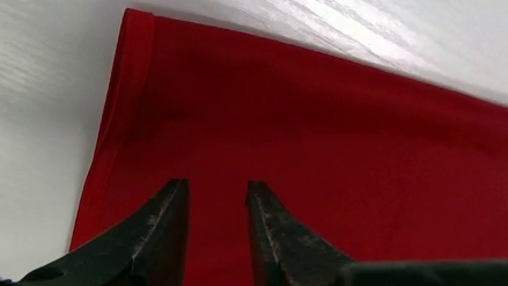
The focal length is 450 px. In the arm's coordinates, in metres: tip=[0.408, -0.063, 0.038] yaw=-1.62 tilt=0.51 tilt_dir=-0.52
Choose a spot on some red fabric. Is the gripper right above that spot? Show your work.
Red fabric: at (399, 167)
Going straight down, the gripper lands at: (202, 152)
Gap right in the picture ≈ 0.088 m
Gap up in the picture ≈ -0.019 m
Picture right, in the arm's axes = (cos(yaw), sin(yaw)) = (cos(-1.62), sin(-1.62)) = (-0.049, -0.999)
Picture up, in the arm's axes = (-sin(yaw), cos(yaw)) = (0.999, -0.049)
Move = gap right × picture right + gap up × picture up = 0.088 × (-0.049, -0.999) + (-0.019) × (0.999, -0.049) = (-0.023, -0.087) m
New position = tip + move = (0.408, -0.063) + (-0.023, -0.087) = (0.385, -0.150) m
Distance to move = √((-0.023)² + (-0.087)²) = 0.090 m
Lined up (within 0.02 m)? 0.090 ≥ 0.02, so no
